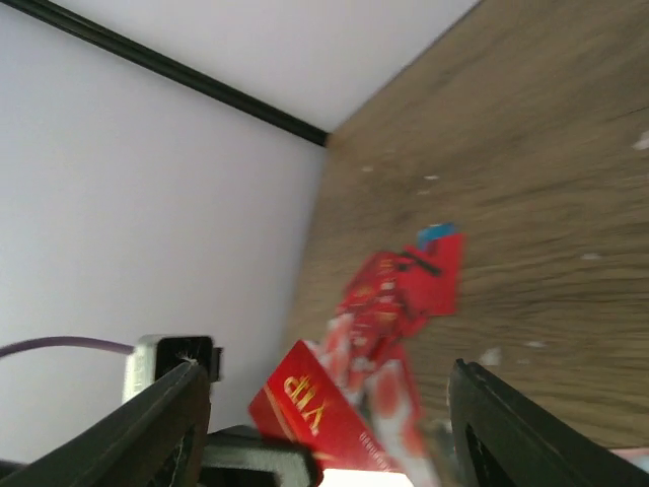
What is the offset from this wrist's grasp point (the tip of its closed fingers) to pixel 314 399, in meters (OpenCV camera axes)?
(-0.005, 0.038, 0.089)

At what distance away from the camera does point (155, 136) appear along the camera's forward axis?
2.570ft

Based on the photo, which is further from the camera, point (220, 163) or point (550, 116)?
point (220, 163)

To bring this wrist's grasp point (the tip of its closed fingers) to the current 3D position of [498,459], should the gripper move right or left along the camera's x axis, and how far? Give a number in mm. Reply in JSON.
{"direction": "right", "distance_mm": 32}

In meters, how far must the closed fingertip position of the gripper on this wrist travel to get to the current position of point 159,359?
0.160

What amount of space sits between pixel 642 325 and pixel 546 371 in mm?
70

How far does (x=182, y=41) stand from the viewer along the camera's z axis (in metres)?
0.739

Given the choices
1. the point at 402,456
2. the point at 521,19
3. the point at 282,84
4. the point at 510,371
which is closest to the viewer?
the point at 510,371

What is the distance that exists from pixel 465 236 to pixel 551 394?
167mm

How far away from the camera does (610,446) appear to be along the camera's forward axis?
233 millimetres

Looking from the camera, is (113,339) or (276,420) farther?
(113,339)

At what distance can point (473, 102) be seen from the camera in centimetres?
45.4

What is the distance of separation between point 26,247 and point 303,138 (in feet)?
1.908

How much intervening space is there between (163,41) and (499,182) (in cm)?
68.6

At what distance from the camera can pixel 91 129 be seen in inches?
28.88

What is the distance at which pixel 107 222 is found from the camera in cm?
72.0

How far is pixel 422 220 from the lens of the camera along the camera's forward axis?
1.550ft

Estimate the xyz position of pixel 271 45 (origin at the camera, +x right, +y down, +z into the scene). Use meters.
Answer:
(-0.091, -0.353, 0.700)

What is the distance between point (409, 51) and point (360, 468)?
25.35 inches

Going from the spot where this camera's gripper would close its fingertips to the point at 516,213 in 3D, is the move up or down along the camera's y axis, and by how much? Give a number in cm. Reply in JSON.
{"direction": "up", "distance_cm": 6.1}

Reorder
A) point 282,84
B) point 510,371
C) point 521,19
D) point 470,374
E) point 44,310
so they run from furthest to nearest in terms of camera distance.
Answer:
1. point 282,84
2. point 44,310
3. point 521,19
4. point 510,371
5. point 470,374

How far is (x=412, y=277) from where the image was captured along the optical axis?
45.3 centimetres

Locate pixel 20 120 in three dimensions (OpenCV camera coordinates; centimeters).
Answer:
(-52.8, -21.5, 68.5)

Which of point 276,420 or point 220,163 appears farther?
point 220,163

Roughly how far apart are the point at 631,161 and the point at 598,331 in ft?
0.394

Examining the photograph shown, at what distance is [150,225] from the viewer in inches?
29.59

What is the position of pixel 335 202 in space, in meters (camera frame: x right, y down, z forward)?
(0.023, -0.076, 0.735)
